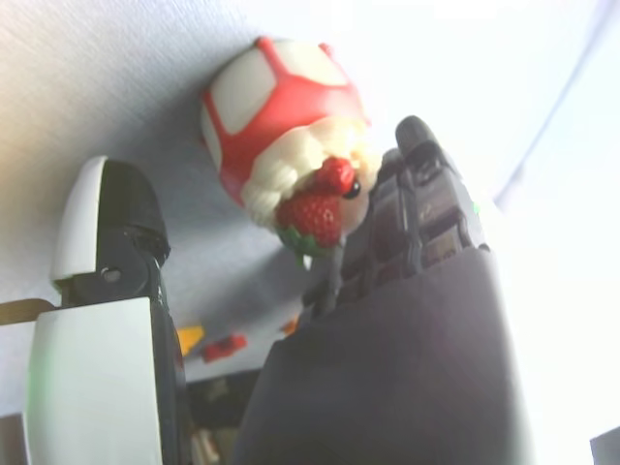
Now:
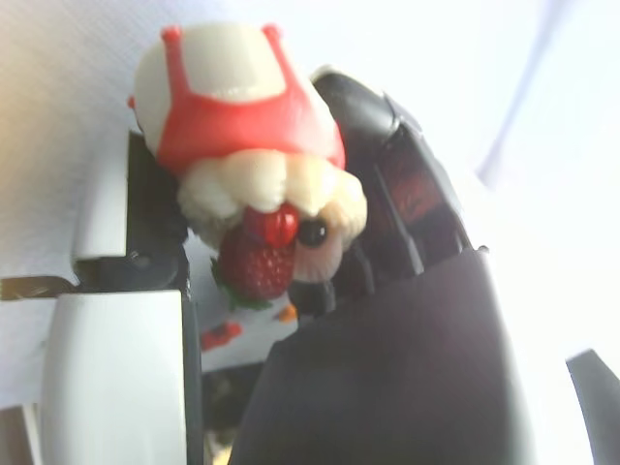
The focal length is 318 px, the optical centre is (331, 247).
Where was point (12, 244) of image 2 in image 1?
[10, 272]
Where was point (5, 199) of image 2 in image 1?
[2, 229]
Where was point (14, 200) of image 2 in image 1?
[12, 230]
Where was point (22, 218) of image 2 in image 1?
[21, 247]
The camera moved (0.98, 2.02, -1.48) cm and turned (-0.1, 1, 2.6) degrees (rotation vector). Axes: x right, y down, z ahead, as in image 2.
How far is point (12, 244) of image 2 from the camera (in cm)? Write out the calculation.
Same point in image 1: (10, 272)
Lens distortion: too large to triangulate
Estimated depth ≈ 16.1 cm
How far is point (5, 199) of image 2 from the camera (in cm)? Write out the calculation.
Same point in image 1: (2, 229)
Lens distortion: too large to triangulate
Estimated depth ≈ 13.9 cm
